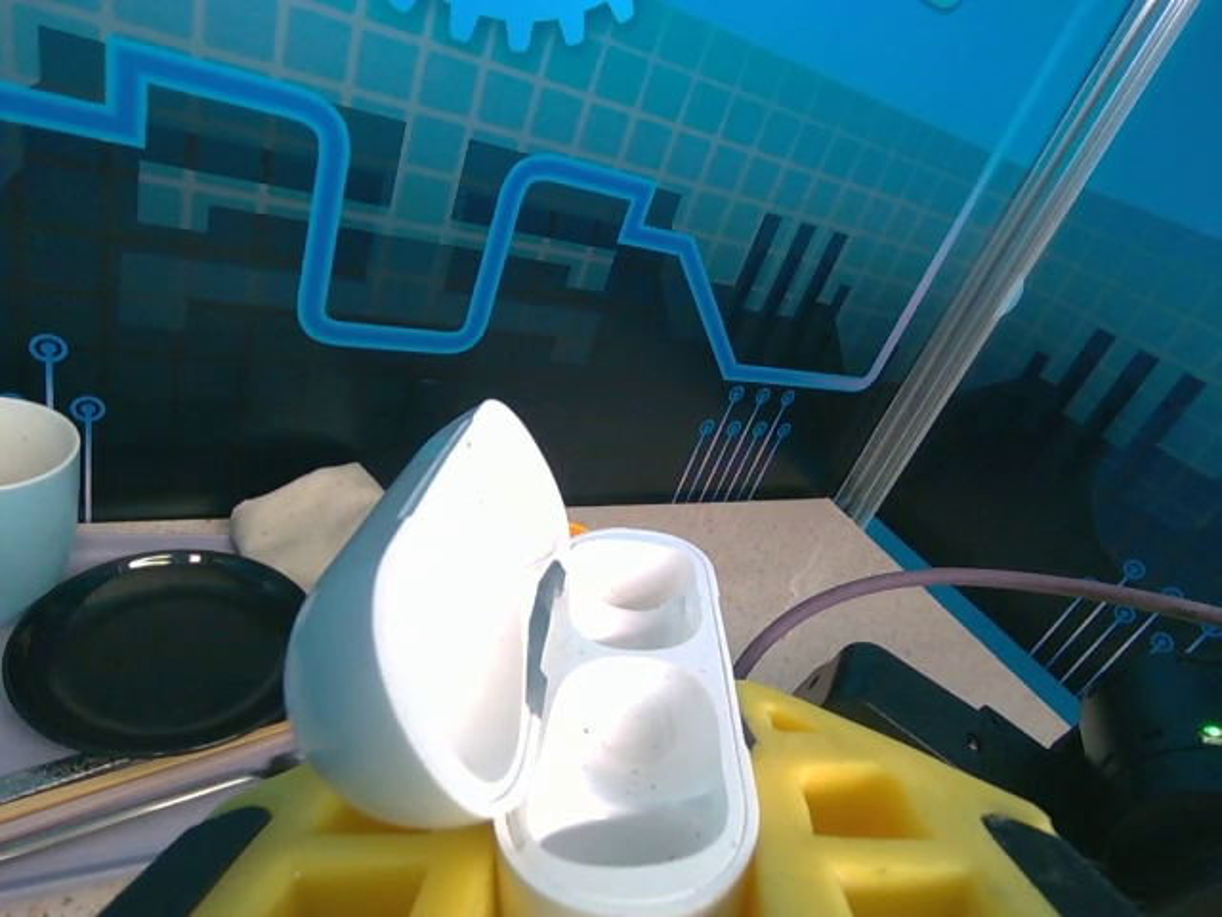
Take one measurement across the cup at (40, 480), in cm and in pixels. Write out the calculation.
Actual size ~ 10.4 cm
Edges: (40, 405), (40, 597)
Size in the image = 597 - 405 = 192 px
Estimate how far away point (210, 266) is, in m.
0.434
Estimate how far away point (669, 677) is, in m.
0.070
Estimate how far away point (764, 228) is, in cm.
62.0
